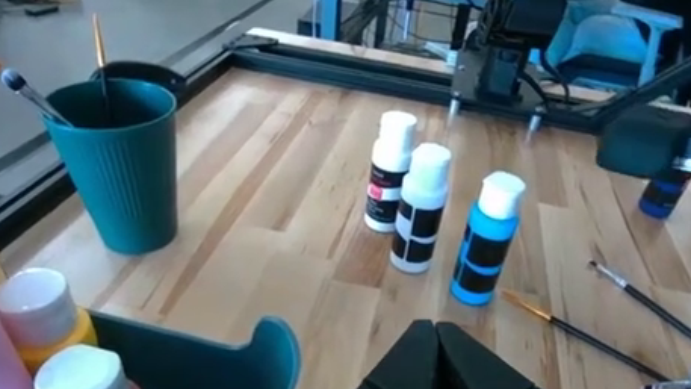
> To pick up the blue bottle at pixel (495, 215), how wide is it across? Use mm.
~30 millimeters
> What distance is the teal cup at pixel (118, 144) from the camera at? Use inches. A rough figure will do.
~12 inches
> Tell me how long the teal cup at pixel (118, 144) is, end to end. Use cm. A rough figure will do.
~12 centimeters
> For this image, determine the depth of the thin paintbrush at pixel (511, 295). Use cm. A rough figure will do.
~38 centimeters
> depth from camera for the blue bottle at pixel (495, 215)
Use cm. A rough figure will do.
~32 centimeters
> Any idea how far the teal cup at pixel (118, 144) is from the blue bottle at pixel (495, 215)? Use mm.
~241 millimeters
